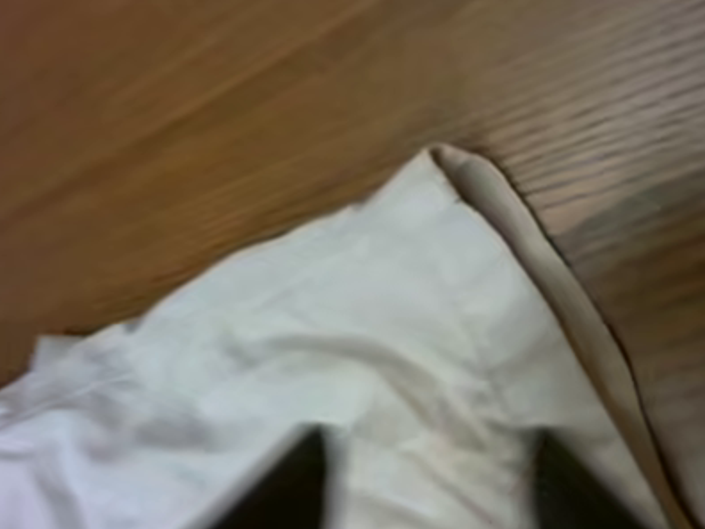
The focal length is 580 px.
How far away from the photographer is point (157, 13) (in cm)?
27.8

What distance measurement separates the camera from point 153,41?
28.2 cm

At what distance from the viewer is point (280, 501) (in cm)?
6.9

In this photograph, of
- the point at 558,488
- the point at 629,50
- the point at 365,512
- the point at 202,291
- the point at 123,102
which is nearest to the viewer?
the point at 558,488

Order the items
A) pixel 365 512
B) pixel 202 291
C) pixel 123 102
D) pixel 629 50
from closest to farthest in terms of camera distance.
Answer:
pixel 629 50, pixel 365 512, pixel 202 291, pixel 123 102

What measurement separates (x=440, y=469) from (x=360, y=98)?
0.143 metres

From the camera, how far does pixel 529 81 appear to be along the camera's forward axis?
0.639 feet

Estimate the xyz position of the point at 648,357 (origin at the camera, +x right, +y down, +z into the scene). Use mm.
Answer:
(101, 32, 186)

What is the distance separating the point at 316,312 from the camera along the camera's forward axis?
0.235 m

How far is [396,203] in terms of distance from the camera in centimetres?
20.5

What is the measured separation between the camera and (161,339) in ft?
0.917

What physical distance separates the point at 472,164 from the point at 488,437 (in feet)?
0.313

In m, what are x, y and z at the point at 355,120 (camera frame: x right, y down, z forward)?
(0.002, -0.058, 0.232)

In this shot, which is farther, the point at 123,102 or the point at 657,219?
the point at 123,102

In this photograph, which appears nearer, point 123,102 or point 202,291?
point 202,291

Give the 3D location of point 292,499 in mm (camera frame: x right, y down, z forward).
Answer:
(-7, 28, 70)

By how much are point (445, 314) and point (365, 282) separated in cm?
3.4

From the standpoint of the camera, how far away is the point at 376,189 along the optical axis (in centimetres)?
23.0

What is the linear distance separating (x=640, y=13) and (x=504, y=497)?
166mm

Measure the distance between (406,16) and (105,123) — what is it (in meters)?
0.170

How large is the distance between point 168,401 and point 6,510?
14.5 centimetres

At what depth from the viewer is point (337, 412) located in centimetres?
23.0

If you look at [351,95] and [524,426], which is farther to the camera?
[351,95]
